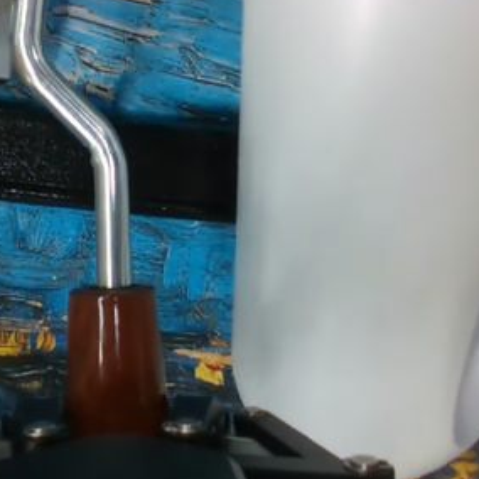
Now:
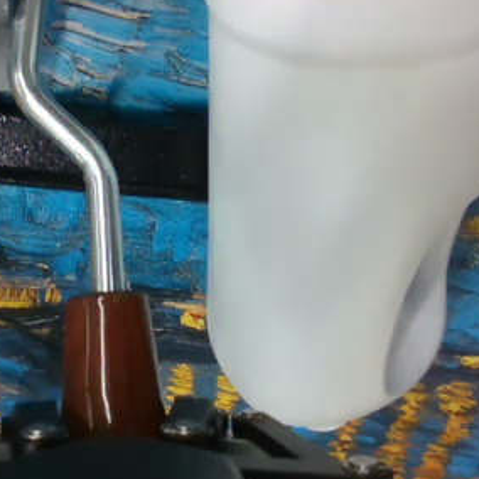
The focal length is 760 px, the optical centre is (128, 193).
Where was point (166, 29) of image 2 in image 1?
[181, 17]
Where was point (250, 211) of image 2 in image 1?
[295, 196]
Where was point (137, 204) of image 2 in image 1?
[147, 227]
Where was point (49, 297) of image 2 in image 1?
[42, 343]
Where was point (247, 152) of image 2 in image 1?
[293, 117]
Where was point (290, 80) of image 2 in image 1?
[354, 7]
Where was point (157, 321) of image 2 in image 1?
[167, 373]
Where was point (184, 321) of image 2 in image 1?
[199, 374]
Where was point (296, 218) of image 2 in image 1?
[353, 199]
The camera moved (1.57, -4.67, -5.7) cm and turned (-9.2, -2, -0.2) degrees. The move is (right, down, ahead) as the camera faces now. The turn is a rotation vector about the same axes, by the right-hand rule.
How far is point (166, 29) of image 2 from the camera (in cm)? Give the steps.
In image 1: (181, 17)
Lens distortion: small
With the camera's turn undone = (181, 17) rotated by (9.2, 2, 0.2) degrees = (212, -118)
Parallax in y = -118 - 29 = -147 px
Pixels from centre = -118 - 193 = -311 px
Depth = (focal length * move down - pixels from centre * move ahead) / parallax = (760 * (-4.67) - (-311) * (-5.7)) / (-147) = (-3549.2 - 1772.7) / (-147) = -5321.9 / (-147) = 36.2 cm
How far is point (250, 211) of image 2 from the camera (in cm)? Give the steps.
In image 1: (295, 196)
Lens distortion: small
With the camera's turn undone = (295, 196) rotated by (9.2, 2, 0.2) degrees = (326, 73)
Parallax in y = 73 - 211 = -138 px
Pixels from centre = 73 - 193 = -120 px
Depth = (focal length * move down - pixels from centre * move ahead) / parallax = (760 * (-4.67) - (-120) * (-5.7)) / (-138) = (-3549.2 - 684) / (-138) = -4233.2 / (-138) = 30.7 cm
